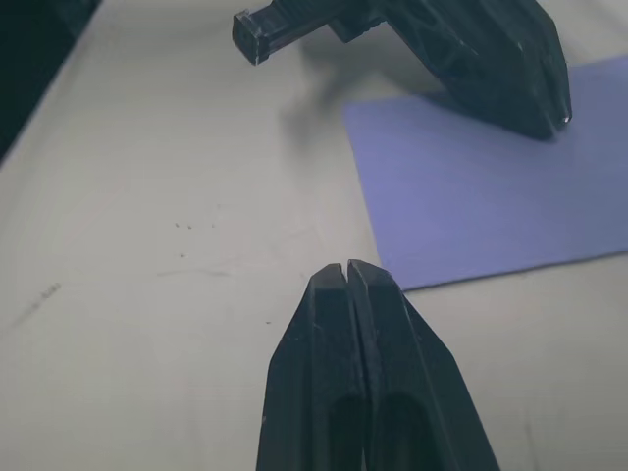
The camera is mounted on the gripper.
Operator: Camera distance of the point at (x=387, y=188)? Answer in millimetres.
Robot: 128 millimetres.
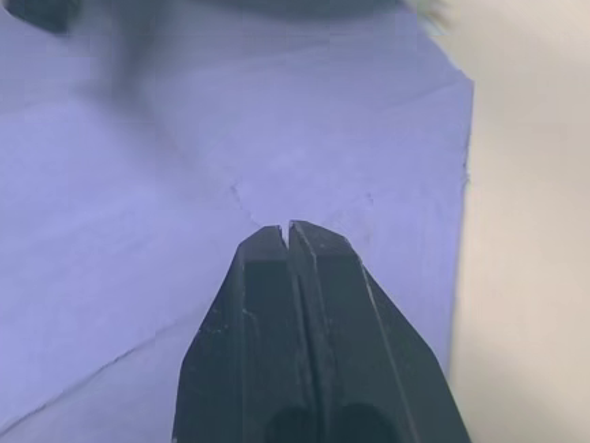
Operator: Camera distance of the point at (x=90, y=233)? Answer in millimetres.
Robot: 102 millimetres.
